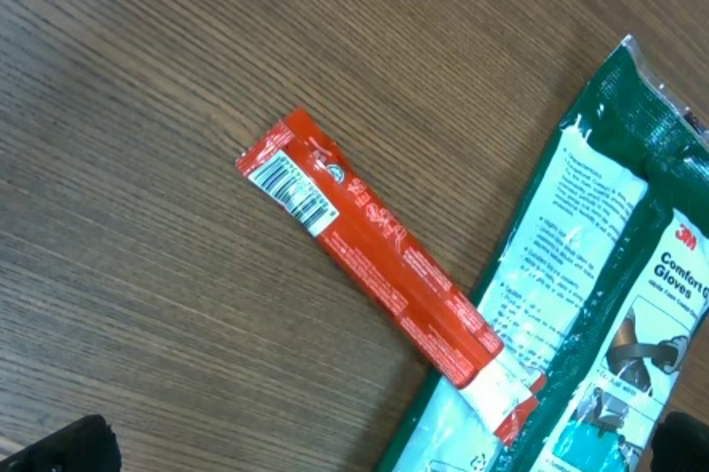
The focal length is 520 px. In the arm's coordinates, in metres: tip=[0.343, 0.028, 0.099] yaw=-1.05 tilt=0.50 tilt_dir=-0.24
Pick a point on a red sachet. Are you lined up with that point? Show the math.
Red sachet: at (373, 248)
Going straight down, the gripper lands at: (282, 319)
Gap right in the image ≈ 0.033 m
Gap up in the image ≈ 0.029 m
Image right, in the arm's axes = (cos(yaw), sin(yaw)) = (cos(-1.05), sin(-1.05)) = (0.498, -0.867)
Image up, in the arm's axes = (-sin(yaw), cos(yaw)) = (0.867, 0.498)
Move = gap right * image right + gap up * image up = 0.033 * (0.498, -0.867) + 0.029 * (0.867, 0.498) = (0.042, -0.014) m
Target = tip + move = (0.343, 0.028) + (0.042, -0.014) = (0.385, 0.014) m
Distance to move = sqrt(0.042^2 + (-0.014)^2) = 0.044 m
Lined up (within 0.02 m)? 0.044 >= 0.02, so no
